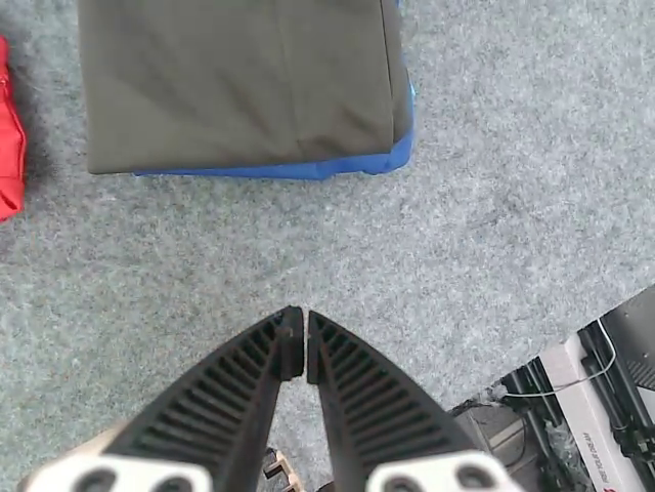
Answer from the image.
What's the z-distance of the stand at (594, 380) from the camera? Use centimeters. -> It's roughly 96.5 centimeters from the lens.
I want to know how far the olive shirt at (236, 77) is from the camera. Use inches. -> 8.4 inches or so.
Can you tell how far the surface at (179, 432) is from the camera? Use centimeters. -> I'd say 8.4 centimeters.
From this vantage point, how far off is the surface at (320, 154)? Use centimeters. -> Roughly 22.2 centimeters.
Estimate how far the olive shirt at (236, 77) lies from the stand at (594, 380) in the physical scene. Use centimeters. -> Looks like 101.5 centimeters.
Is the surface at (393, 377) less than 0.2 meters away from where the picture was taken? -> yes
